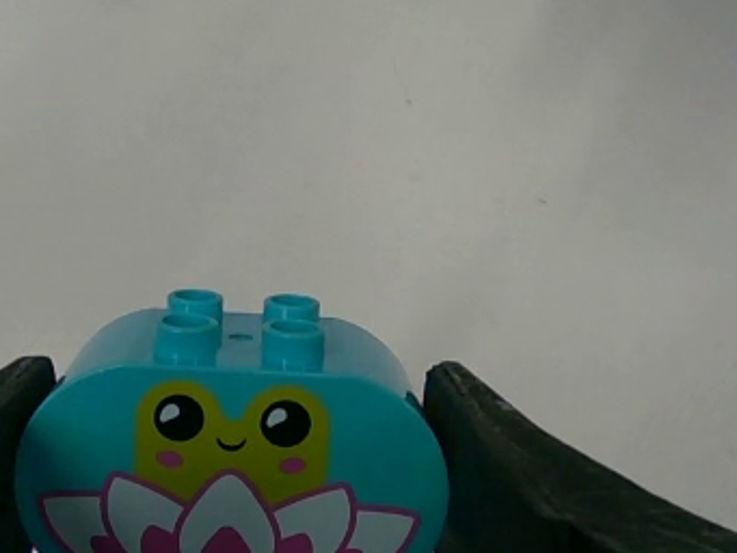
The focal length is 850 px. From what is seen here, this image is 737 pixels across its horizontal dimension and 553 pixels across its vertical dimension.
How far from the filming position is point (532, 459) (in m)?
0.102

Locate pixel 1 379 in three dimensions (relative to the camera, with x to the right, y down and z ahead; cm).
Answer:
(-5.7, 1.6, 12.6)

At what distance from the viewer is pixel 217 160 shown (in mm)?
342

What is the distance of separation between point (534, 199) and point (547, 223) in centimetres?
1.1

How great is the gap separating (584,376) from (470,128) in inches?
4.35

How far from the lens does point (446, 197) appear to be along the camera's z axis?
0.346 metres

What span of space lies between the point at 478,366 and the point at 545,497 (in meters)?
0.236

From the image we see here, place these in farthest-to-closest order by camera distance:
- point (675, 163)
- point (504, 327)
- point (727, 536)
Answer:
point (675, 163) > point (504, 327) > point (727, 536)

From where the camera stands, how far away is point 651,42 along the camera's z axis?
38.1 centimetres

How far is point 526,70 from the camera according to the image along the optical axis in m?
0.371

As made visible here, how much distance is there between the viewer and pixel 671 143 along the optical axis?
0.365 m

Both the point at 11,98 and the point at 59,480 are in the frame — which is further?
the point at 11,98

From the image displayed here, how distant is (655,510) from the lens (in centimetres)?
8.9

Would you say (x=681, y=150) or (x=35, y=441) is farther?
(x=681, y=150)

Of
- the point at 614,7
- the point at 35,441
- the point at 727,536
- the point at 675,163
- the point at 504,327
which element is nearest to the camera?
the point at 727,536

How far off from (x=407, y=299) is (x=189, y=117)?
0.386ft

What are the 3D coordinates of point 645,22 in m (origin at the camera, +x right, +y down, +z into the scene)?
(0.119, -0.110, 0.384)

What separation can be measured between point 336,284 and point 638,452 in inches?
4.98

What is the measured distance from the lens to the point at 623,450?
12.59 inches

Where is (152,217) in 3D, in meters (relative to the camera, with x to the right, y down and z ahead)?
(-0.086, -0.024, 0.331)

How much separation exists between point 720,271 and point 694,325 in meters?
0.026

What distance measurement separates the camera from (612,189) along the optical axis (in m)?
0.355

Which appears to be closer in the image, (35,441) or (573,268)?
(35,441)
